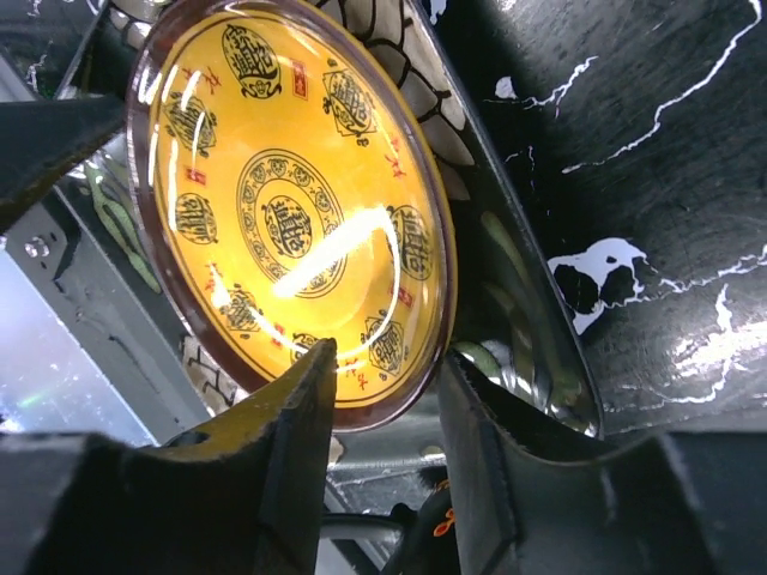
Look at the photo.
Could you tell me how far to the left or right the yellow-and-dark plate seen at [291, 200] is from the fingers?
Compared with the fingertips, the yellow-and-dark plate seen at [291, 200] sits off to the side by 3 centimeters left.
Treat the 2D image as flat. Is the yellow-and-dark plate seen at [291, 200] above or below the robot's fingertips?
The yellow-and-dark plate seen at [291, 200] appears above the robot's fingertips in the 2D image.
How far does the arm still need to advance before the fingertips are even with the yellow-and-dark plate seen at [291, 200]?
The along-axis distance from the fingertips to the yellow-and-dark plate seen at [291, 200] works out to 5 centimeters.
